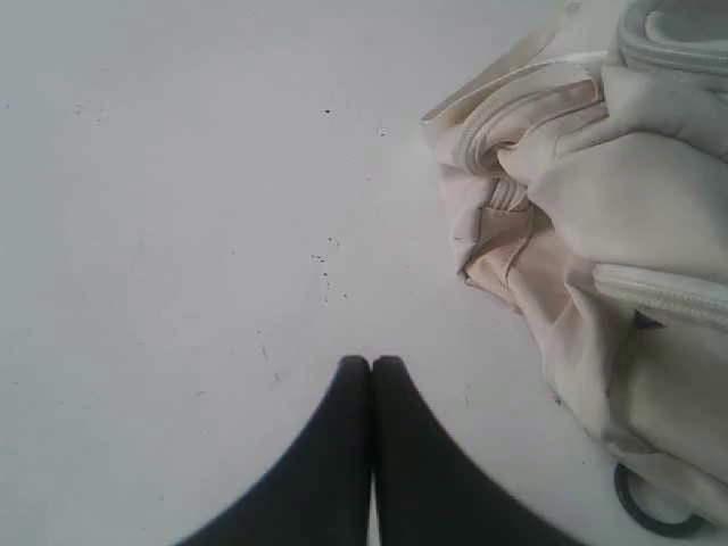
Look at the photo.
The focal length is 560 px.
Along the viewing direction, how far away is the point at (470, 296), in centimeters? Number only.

30

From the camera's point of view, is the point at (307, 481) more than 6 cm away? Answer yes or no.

Yes.

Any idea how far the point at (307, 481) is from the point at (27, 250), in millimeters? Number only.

317

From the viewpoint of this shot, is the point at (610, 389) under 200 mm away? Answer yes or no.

No.

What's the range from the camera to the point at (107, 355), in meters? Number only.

0.27

